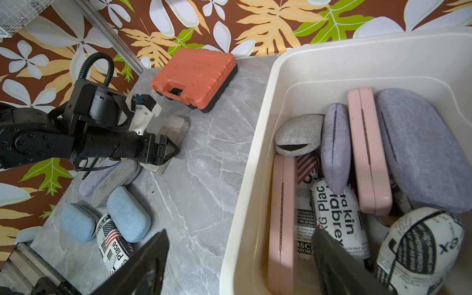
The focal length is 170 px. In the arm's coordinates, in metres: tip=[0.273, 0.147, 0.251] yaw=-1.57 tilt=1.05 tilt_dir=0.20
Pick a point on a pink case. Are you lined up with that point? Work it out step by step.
Pink case: at (374, 192)
Where the gripper would land if lowered vertically: (270, 250)
Error right in the picture ≈ 0.123 m
Error up in the picture ≈ 0.053 m
Picture right, in the arm's axes = (cos(yaw), sin(yaw)) = (cos(-1.57), sin(-1.57)) = (0.001, -1.000)
Picture up, in the arm's axes = (-sin(yaw), cos(yaw)) = (1.000, 0.001)
Move = error right * picture right + error up * picture up = 0.123 * (0.001, -1.000) + 0.053 * (1.000, 0.001) = (0.053, -0.123) m
New position = tip + move = (0.273, 0.147) + (0.053, -0.123) = (0.326, 0.024) m
Distance to move = sqrt(0.053^2 + (-0.123)^2) = 0.134 m
Lined up (within 0.02 m)? 0.134 >= 0.02, so no
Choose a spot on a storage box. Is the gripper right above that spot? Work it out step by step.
Storage box: at (420, 62)
Where the gripper would land if lowered vertically: (270, 250)
Error right in the picture ≈ 0.212 m
Error up in the picture ≈ 0.190 m
Picture right, in the arm's axes = (cos(yaw), sin(yaw)) = (cos(-1.57), sin(-1.57)) = (0.001, -1.000)
Picture up, in the arm's axes = (-sin(yaw), cos(yaw)) = (1.000, 0.001)
Move = error right * picture right + error up * picture up = 0.212 * (0.001, -1.000) + 0.190 * (1.000, 0.001) = (0.190, -0.212) m
New position = tip + move = (0.273, 0.147) + (0.190, -0.212) = (0.463, -0.065) m
Distance to move = sqrt(0.190^2 + (-0.212)^2) = 0.285 m
Lined up (within 0.02 m)? 0.285 >= 0.02, so no
